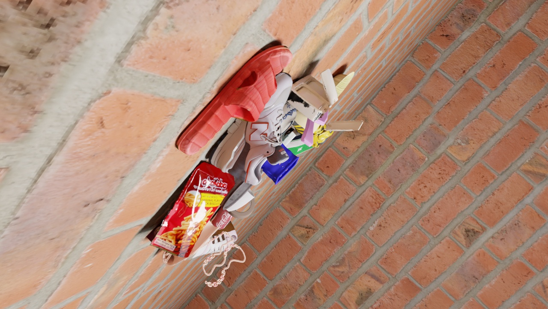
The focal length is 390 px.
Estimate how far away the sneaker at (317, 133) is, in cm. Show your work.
Opposite edges: (296, 131), (333, 131)
Real size parallel to the image plane ≈ 10.7 cm
Size in pixels = 333 - 296 = 37 px
Distance = focal length * real size / size in pixels = 390 * 10.7 / 37 = 112.8 cm
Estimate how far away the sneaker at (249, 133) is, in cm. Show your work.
Opposite edges: (291, 77), (211, 163)
Real size parallel to the image plane ≈ 23.4 cm
Size in pixels = sqrt((291 - 211)^2 + (163 - 77)^2) = 117 px
Distance = focal length * real size / size in pixels = 390 * 23.4 / 117 = 78.0 cm
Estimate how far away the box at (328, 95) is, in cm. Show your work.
Opposite edges: (292, 85), (360, 127)
Real size parallel to the image plane ≈ 18.2 cm
Size in pixels = sqrt((360 - 292)^2 + (127 - 85)^2) = 80 px
Distance = focal length * real size / size in pixels = 390 * 18.2 / 80 = 88.7 cm
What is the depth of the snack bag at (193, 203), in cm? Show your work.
Opposite edges: (219, 168), (168, 252)
Real size parallel to the image plane ≈ 21.2 cm
Size in pixels = sqrt((219 - 168)^2 + (252 - 168)^2) = 98 px
Distance = focal length * real size / size in pixels = 390 * 21.2 / 98 = 84.4 cm
